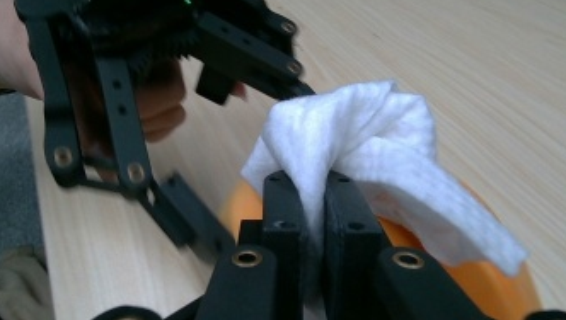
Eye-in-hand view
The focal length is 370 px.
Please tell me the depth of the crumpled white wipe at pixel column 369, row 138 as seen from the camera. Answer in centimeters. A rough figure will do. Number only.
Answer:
11
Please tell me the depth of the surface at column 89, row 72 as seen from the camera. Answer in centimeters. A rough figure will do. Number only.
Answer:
14
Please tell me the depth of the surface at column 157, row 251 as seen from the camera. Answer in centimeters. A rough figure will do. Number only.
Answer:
23
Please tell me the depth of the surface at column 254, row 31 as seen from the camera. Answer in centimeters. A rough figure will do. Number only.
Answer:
17
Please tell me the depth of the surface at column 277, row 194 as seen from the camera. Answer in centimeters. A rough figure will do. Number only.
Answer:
9
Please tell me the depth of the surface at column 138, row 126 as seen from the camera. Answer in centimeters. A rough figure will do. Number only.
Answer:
13
